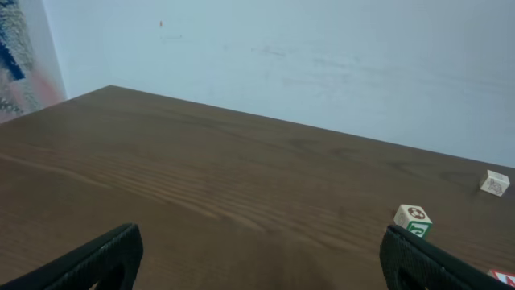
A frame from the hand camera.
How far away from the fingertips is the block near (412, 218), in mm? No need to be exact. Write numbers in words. three hundred ten millimetres
